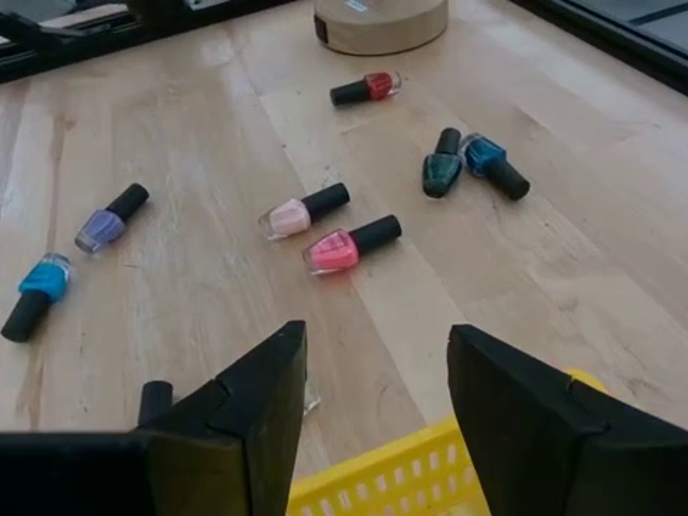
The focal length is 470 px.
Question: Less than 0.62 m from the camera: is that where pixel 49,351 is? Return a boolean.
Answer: True

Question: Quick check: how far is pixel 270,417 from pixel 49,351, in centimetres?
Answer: Taking depth into account, pixel 270,417 and pixel 49,351 are 26.0 cm apart.

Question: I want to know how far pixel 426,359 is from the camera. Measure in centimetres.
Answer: The camera sees pixel 426,359 at a depth of 24.0 cm.

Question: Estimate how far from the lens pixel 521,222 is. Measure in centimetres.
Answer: Pixel 521,222 sits 29.5 cm from the camera.

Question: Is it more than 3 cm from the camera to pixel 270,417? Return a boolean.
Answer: True

